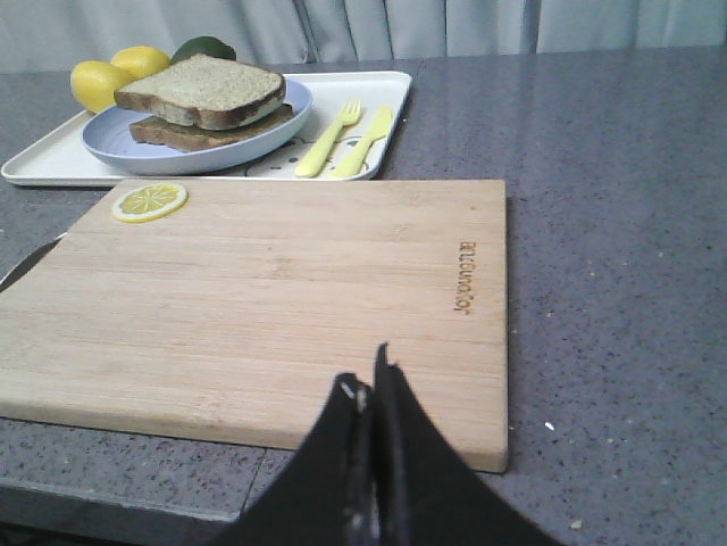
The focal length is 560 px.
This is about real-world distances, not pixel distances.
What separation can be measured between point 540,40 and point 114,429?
0.65 m

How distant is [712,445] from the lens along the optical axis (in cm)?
25.4

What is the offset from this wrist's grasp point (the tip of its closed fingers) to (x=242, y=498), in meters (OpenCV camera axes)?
(-0.057, 0.077, 0.140)

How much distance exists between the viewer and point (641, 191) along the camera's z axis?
0.43 meters

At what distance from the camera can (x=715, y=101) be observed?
0.55 metres

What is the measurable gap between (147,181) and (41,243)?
3.81 inches

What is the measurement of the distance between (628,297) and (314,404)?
0.653 feet

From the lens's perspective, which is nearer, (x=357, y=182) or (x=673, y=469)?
(x=673, y=469)

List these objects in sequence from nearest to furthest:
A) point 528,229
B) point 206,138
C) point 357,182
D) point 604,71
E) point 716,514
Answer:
point 716,514
point 528,229
point 357,182
point 206,138
point 604,71

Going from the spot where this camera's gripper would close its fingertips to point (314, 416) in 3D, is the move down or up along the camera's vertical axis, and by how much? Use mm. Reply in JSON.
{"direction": "down", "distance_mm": 43}

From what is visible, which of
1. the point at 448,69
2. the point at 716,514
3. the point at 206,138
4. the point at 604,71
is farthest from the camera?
the point at 448,69

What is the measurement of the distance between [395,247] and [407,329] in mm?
79

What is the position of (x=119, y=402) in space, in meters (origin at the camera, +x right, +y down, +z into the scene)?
(-0.124, 0.073, 0.290)

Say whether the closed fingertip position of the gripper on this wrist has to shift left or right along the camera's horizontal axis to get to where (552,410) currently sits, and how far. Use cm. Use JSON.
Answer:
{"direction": "right", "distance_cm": 9.2}

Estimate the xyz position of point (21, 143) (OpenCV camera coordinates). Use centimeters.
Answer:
(-38.4, -13.1, 63.9)

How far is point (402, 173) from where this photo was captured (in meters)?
0.49

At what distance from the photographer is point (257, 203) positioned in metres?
0.44

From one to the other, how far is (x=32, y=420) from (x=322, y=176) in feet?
0.94

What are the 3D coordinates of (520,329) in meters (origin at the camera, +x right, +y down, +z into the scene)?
(0.093, 0.040, 0.324)

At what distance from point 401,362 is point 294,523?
228 millimetres

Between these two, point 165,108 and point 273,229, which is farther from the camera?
point 165,108

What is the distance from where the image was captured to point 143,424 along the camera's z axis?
28.6 cm

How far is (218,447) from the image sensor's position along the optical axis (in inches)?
11.04

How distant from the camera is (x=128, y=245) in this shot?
41.1 centimetres

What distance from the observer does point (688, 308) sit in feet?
1.06

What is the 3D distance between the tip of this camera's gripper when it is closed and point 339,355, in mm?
184

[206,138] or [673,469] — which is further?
[206,138]
